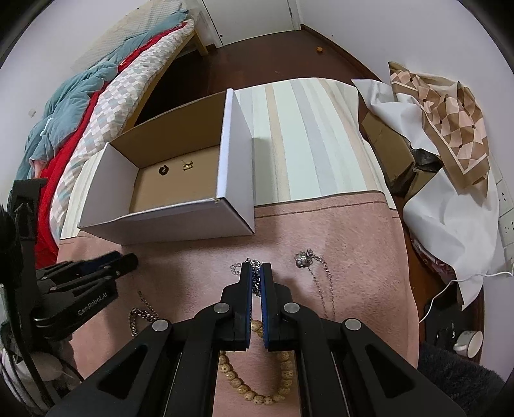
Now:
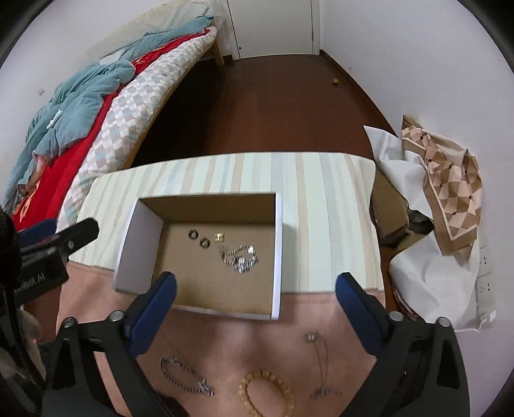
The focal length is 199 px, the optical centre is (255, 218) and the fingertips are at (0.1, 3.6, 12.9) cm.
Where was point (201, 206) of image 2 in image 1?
[163, 132]
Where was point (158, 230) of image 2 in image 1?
[132, 176]
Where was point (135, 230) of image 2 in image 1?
[105, 172]
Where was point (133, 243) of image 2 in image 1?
[102, 183]
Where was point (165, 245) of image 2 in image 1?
[138, 188]
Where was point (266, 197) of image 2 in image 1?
[218, 97]
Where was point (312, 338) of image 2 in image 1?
[305, 262]
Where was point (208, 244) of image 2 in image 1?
[176, 173]
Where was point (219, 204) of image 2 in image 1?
[178, 123]
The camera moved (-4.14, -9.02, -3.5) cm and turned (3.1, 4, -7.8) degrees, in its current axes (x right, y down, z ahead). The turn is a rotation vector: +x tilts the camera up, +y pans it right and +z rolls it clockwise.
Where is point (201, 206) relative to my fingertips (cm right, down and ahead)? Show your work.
Match in image 1: (163, 132)
Lens distortion: too large to triangulate
Depth ≈ 23.0 cm
Right of the camera ≈ -6.4 cm
Down from the camera ≈ -1.4 cm
Offset = (right, down, depth) − fingertips = (-6.4, -1.4, 23.0) − (0.1, 3.6, 12.9) = (-6.5, -5.0, 10.1) cm
Between the fingers? no
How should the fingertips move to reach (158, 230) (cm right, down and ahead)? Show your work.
Match in image 1: (132, 176)
Lens distortion: too large to triangulate
Depth ≈ 26.6 cm
Right of the camera ≈ -14.2 cm
Down from the camera ≈ 1.8 cm
Offset = (right, down, depth) − fingertips = (-14.2, 1.8, 26.6) − (0.1, 3.6, 12.9) = (-14.3, -1.8, 13.7) cm
Between the fingers? no
